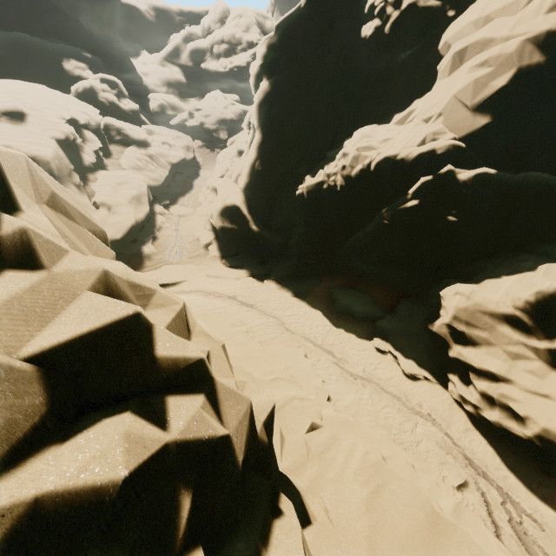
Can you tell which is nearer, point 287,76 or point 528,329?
point 528,329

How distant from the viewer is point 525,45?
38.7 ft

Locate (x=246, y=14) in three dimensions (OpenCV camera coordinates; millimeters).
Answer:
(-7992, -66450, 70062)

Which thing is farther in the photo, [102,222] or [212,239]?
[212,239]

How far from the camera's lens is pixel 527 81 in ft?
38.9

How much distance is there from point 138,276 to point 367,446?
6.71 metres

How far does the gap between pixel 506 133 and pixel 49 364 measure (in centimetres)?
1779

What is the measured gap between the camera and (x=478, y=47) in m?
13.1

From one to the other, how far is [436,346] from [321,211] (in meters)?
10.8

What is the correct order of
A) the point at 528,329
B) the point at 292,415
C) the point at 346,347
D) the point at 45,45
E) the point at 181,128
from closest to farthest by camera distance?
the point at 292,415 < the point at 528,329 < the point at 346,347 < the point at 45,45 < the point at 181,128

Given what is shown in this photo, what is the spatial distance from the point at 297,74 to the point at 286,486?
24.6 meters

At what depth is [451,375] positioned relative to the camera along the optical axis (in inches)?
520

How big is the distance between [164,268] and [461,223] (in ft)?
74.0

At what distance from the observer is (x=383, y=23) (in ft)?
55.2

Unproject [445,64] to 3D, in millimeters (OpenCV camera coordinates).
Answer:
(8605, -10974, 14305)

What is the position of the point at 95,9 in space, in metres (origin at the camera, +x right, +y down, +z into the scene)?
(-34.98, -51.68, 53.44)

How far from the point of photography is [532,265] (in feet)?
39.5

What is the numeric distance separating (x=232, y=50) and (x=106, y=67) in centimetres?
3083

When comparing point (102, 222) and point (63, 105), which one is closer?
point (102, 222)

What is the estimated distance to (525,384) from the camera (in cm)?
1009

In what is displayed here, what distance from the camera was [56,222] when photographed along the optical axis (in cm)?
231

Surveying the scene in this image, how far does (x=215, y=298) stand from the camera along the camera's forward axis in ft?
68.3

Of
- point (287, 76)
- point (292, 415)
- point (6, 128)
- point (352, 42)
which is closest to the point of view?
point (292, 415)
